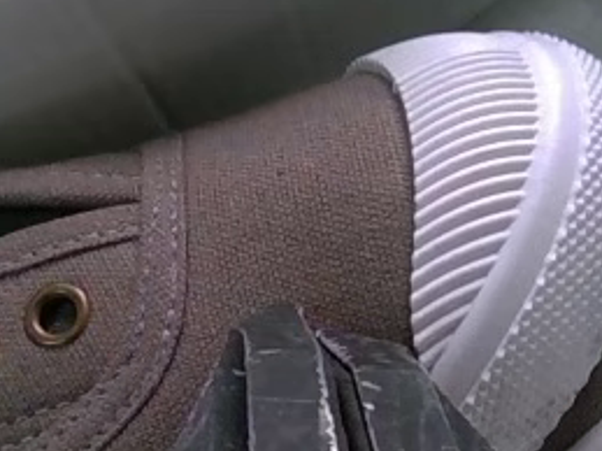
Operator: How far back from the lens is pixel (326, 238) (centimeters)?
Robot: roughly 10.8 centimeters
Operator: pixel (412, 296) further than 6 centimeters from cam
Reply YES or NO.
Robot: YES
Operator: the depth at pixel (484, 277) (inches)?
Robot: roughly 4.0 inches
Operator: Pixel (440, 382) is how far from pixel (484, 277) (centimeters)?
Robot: roughly 1.2 centimeters
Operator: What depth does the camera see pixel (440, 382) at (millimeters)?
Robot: roughly 102 millimeters
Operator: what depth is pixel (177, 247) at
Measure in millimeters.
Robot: roughly 112 millimeters
